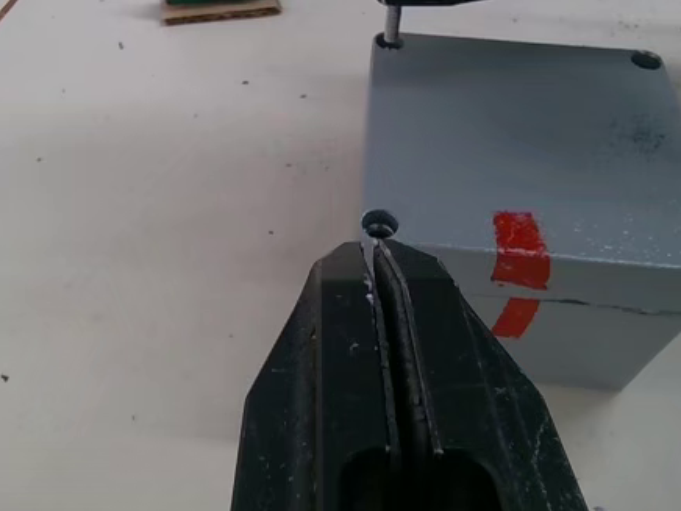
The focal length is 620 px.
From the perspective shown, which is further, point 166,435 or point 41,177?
point 41,177

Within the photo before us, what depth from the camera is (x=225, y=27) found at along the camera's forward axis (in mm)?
251

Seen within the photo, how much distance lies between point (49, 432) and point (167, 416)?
3.0cm

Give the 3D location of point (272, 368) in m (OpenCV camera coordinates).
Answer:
(-0.008, 0.012, 0.069)

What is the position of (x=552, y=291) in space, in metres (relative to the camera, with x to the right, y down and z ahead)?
(0.044, 0.007, 0.130)

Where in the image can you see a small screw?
(391, 28)

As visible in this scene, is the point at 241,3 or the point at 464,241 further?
the point at 241,3

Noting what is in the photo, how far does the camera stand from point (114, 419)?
158 millimetres

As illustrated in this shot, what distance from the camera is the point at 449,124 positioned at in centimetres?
14.2

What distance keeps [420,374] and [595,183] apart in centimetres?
8.7

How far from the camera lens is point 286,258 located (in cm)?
18.7

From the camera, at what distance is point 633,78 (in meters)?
0.154

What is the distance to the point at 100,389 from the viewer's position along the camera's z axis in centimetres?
16.3

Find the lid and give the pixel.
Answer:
(536, 142)

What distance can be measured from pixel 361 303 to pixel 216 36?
0.204 metres

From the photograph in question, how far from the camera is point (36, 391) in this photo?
16.2cm

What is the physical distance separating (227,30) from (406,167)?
0.498 feet

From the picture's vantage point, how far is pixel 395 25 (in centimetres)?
15.4

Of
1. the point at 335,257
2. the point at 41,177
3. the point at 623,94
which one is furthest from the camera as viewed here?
the point at 41,177
